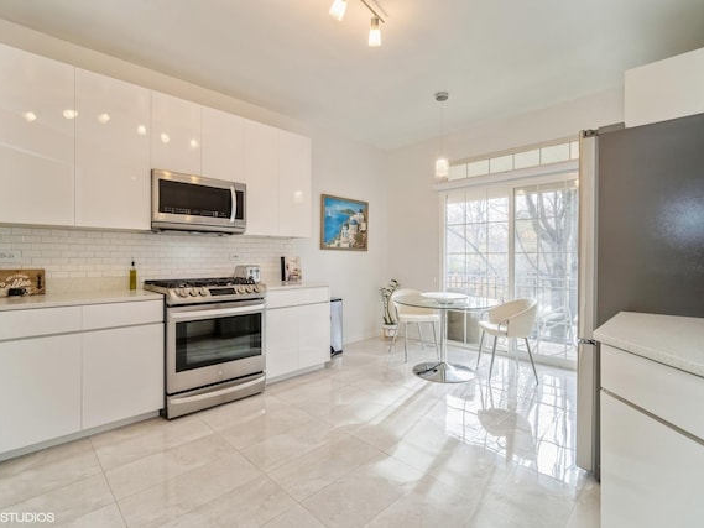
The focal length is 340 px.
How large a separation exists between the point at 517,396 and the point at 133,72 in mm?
4376

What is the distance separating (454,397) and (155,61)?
12.7 ft

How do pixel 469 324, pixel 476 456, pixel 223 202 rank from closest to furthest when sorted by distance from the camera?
pixel 476 456 < pixel 223 202 < pixel 469 324

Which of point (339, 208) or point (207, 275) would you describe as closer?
point (207, 275)

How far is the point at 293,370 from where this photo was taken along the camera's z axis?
3.42 metres

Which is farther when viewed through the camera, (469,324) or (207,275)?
(469,324)

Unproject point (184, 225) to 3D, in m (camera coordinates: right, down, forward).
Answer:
(-1.40, -0.32, 2.84)

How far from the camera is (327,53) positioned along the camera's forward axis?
2.78 m

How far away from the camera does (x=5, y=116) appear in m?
2.11

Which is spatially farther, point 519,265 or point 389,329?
point 389,329

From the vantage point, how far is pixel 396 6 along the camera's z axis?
2231 mm

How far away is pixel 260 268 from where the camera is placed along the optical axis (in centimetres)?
379

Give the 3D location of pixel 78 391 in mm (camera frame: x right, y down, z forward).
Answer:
(-1770, 825, 2181)

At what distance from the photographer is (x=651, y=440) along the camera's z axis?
3.63ft

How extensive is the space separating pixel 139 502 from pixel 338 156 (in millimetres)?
4071

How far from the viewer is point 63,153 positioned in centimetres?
231

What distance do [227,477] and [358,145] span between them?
428 centimetres

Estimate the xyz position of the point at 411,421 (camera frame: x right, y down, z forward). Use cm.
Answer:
(44, 118, 255)

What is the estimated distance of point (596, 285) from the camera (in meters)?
1.89

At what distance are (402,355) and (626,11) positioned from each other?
364 cm

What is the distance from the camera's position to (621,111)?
10.8 feet

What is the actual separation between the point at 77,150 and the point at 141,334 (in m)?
1.37

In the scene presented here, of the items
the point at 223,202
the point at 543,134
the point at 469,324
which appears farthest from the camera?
the point at 469,324
